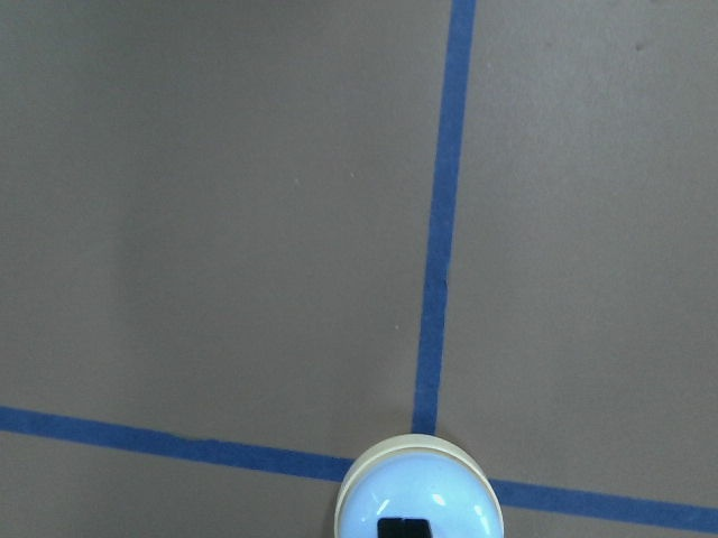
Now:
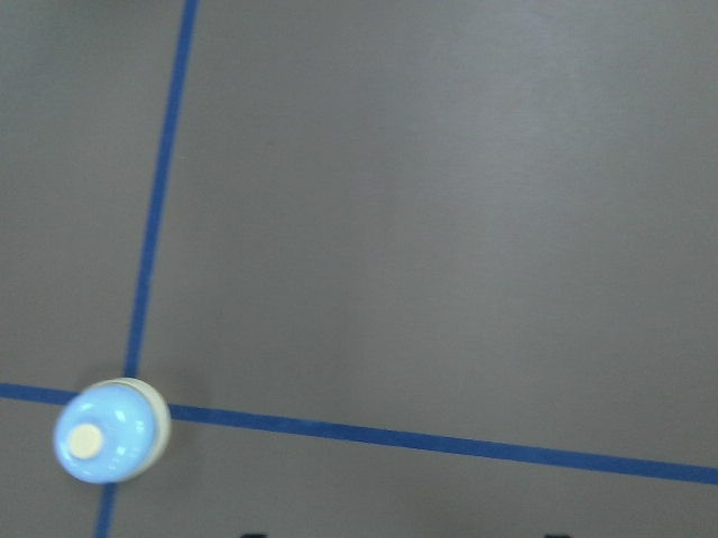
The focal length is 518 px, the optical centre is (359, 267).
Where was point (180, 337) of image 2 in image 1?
[502, 369]
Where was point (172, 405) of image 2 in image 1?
[497, 479]
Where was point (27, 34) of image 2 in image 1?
out of view
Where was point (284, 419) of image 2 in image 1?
[685, 508]
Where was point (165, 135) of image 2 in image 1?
[466, 30]
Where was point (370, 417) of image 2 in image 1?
out of view
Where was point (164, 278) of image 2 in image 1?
[471, 269]
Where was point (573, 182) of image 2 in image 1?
out of view
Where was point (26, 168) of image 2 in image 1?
[225, 80]
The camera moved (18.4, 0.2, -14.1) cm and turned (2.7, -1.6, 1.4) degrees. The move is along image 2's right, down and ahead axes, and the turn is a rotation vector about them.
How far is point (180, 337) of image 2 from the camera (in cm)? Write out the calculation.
Match in image 1: (502, 369)
Lens distortion: small
With the camera's turn undone = (502, 369) rotated by (-2.7, 1.6, -1.4) degrees = (522, 392)
Shift in x = 522 - 180 = 342 px
Pixels from centre = 522 - 359 = 163 px
Depth = (focal length * move right - pixels from centre * move ahead) / shift = (518 * 18.4 - 163 * (-14.1)) / 342 = (9531.2 - (-2298.3)) / 342 = 11829.5 / 342 = 34.6 cm
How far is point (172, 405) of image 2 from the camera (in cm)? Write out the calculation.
Match in image 1: (497, 479)
Lens distortion: small
With the camera's turn undone = (497, 479) rotated by (-2.7, 1.6, -1.4) degrees = (521, 506)
Shift in x = 521 - 172 = 349 px
Pixels from centre = 521 - 359 = 162 px
Depth = (focal length * move right - pixels from centre * move ahead) / shift = (518 * 18.4 - 162 * (-14.1)) / 349 = (9531.2 - (-2284.2)) / 349 = 11815.4 / 349 = 33.9 cm
